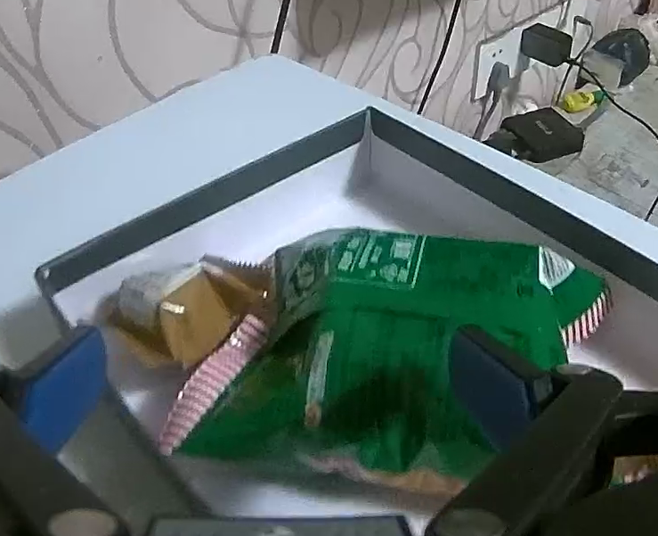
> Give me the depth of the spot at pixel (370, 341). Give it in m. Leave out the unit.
0.189
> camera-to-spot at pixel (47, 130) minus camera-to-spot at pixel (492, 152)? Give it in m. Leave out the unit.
0.115
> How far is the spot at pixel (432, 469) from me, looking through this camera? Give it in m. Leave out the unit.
0.184
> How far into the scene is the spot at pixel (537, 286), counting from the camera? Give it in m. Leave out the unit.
0.201
